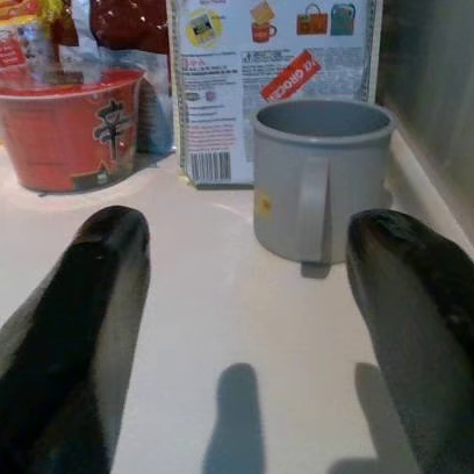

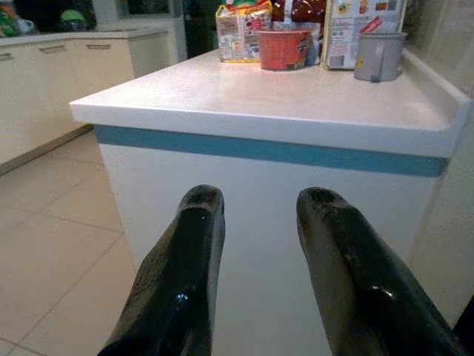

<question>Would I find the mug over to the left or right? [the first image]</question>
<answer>Right.</answer>
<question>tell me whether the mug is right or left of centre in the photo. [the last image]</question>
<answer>Right.</answer>
